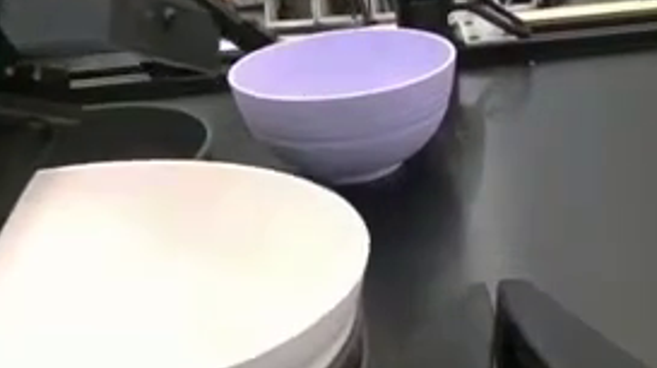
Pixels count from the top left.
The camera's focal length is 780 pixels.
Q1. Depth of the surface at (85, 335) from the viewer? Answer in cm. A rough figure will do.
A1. 28cm

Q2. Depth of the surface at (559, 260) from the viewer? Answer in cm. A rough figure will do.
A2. 40cm

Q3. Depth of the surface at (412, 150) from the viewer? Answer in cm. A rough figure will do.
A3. 50cm

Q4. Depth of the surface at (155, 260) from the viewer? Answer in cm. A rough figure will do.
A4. 29cm

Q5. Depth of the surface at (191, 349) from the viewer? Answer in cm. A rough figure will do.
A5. 28cm

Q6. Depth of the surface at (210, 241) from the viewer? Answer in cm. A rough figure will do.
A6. 29cm

